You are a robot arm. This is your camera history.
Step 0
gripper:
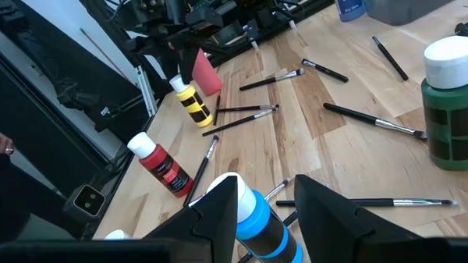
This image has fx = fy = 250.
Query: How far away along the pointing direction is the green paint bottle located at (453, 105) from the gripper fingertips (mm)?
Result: about 64 millimetres
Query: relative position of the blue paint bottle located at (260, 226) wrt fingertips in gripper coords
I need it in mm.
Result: 1 millimetre to the left, then 58 millimetres down, then 42 millimetres forward
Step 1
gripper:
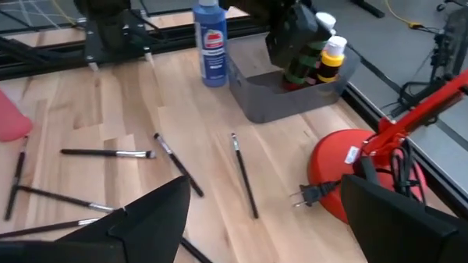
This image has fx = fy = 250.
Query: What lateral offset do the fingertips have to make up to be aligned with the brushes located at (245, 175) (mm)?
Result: 12 millimetres to the left
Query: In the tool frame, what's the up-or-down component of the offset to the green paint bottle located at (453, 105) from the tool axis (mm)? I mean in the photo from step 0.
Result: 20 millimetres up
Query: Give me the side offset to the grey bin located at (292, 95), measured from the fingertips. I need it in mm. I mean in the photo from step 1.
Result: 60 millimetres to the right
